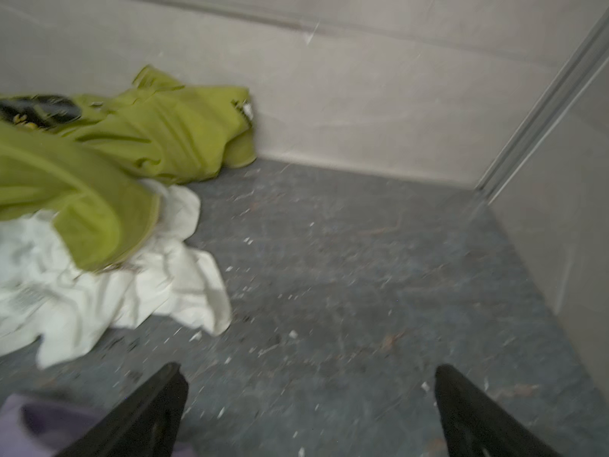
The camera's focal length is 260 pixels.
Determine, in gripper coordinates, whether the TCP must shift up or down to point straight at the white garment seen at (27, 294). It's down.
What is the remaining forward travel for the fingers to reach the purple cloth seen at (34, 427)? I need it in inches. 2.5 inches along the approach axis.
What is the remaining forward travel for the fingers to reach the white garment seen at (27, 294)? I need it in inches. 5.8 inches along the approach axis.
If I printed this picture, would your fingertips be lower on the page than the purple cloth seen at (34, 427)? No.
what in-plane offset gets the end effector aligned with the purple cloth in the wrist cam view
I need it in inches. About 9.2 inches left and 6.0 inches down.
